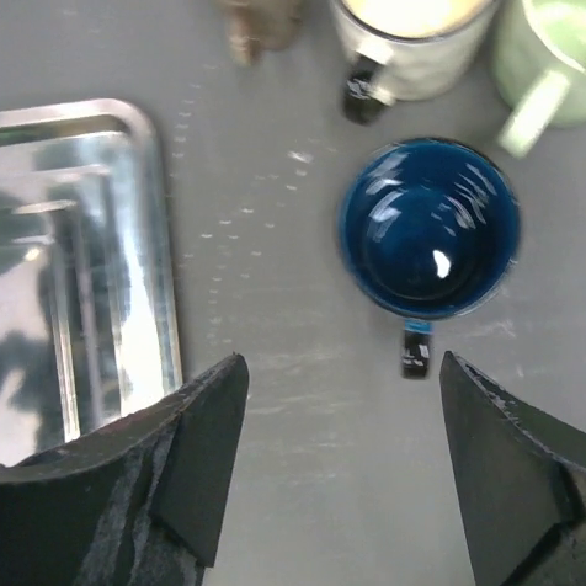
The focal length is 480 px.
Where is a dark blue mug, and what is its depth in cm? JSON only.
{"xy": [427, 220], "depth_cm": 31.0}
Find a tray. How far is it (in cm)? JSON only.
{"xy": [64, 218], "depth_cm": 33.3}
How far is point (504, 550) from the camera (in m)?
0.09
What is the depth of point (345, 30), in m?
0.25
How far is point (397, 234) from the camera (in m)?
0.31
